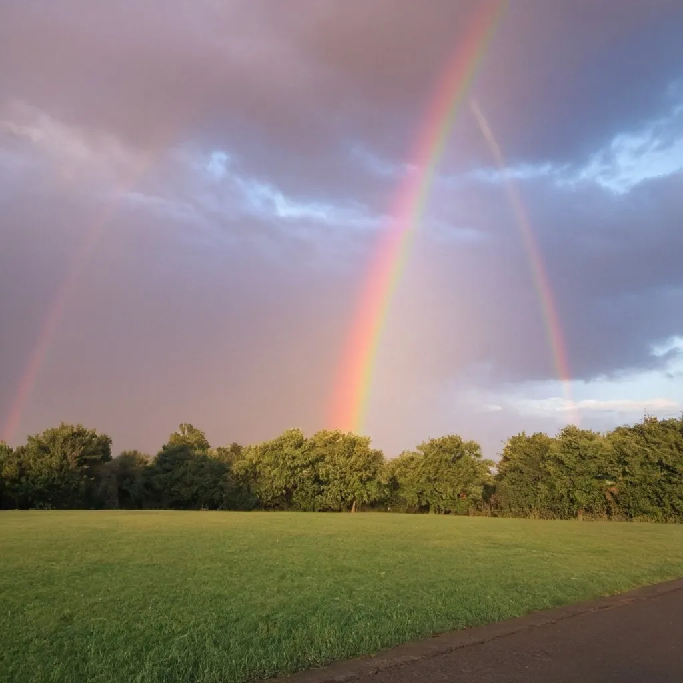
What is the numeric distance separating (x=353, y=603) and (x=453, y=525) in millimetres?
26233

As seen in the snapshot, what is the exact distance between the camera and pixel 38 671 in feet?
19.6

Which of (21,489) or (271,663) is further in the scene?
(21,489)

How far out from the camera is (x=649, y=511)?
45.1m

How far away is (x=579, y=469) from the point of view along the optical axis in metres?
49.8

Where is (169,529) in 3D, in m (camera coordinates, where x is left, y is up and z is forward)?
(7.70, -8.38, 26.17)

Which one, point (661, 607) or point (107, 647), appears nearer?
point (107, 647)

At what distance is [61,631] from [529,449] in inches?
2097

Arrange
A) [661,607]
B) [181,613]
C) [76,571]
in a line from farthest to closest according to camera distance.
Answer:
1. [76,571]
2. [661,607]
3. [181,613]

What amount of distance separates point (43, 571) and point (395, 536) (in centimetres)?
1453

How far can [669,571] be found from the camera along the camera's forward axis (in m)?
14.7

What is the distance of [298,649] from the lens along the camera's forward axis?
6.90 metres

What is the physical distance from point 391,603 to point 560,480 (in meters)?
46.1

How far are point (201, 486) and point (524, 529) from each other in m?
45.1

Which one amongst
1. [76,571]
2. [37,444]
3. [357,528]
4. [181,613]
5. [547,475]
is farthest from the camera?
[37,444]

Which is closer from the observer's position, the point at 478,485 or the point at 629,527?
the point at 629,527

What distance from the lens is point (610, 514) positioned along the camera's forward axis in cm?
4878

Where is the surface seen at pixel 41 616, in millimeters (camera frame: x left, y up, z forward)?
(4312, -3948, 8414)

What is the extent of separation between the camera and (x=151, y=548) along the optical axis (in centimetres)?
1769

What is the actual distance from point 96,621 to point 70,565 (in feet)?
21.2

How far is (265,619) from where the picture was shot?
8391 mm

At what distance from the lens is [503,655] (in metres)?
7.06

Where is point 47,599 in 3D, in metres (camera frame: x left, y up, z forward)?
(4.84, -4.25, 9.63)
